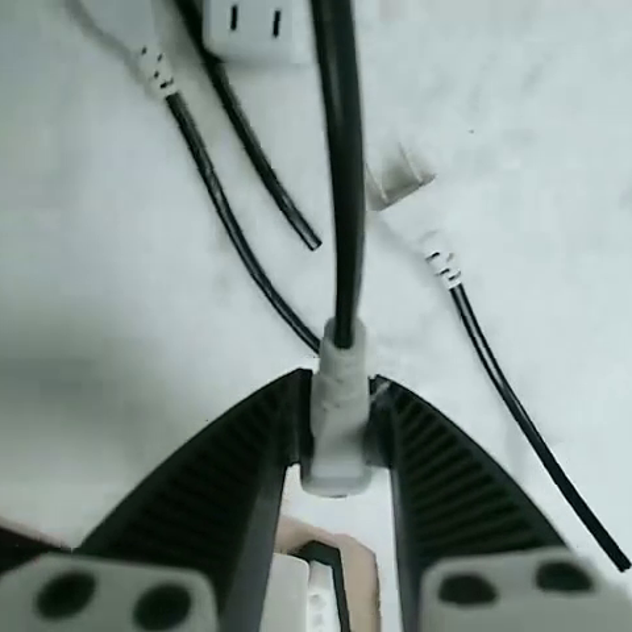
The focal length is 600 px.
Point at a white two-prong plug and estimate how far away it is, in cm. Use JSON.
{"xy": [336, 447], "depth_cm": 12.5}
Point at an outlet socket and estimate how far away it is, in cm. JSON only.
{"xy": [252, 26], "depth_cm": 17.1}
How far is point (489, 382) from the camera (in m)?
0.232
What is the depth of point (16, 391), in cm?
23.1
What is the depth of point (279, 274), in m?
0.216
